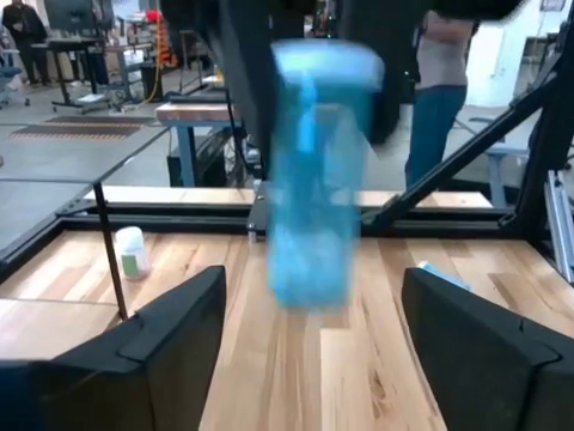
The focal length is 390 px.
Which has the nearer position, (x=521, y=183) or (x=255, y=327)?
(x=255, y=327)

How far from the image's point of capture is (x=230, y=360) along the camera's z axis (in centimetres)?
37.7

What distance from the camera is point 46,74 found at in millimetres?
4929

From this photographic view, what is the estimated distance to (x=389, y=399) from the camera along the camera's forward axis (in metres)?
0.34

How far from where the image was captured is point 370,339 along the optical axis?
402 millimetres

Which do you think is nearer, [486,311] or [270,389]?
[486,311]

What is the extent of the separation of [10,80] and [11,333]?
5.80 metres

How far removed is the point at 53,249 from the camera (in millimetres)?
569

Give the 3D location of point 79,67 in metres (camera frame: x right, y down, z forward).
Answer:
(-2.628, -1.872, 4.883)

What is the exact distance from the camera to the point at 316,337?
40.5 centimetres

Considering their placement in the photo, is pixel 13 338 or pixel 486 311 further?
pixel 13 338

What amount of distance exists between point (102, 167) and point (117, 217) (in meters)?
2.95

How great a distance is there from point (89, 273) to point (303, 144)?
49.9 centimetres

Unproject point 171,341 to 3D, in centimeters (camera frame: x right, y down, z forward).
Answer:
(-2.0, 2.1, 6.5)

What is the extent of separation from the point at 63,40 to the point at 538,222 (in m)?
5.39

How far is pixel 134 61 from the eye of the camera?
15.609 ft

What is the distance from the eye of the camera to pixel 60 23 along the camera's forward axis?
14.615 feet

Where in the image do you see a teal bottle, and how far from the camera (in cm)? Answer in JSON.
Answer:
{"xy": [316, 180], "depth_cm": 10.8}

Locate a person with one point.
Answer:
(440, 72)
